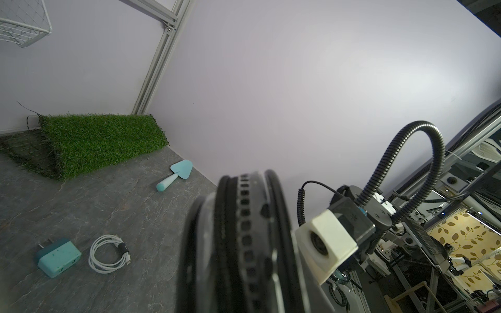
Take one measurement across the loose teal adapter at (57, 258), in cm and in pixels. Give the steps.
Physical size ≈ 5.0 cm
Edges: (48, 245), (66, 269)
Apparent size = √((66 - 48)² + (269 - 245)²) = 30 px
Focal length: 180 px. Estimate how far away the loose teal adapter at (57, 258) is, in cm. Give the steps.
Distance from the camera = focal length · physical size / apparent size = 180 · 5.0 / 30 = 30.0 cm
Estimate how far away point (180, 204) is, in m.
0.566
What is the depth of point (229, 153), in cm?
75.8
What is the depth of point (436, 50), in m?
0.551
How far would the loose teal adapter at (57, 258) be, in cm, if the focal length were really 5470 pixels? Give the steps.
Distance from the camera = focal length · physical size / apparent size = 5470 · 5.0 / 30 = 911.7 cm
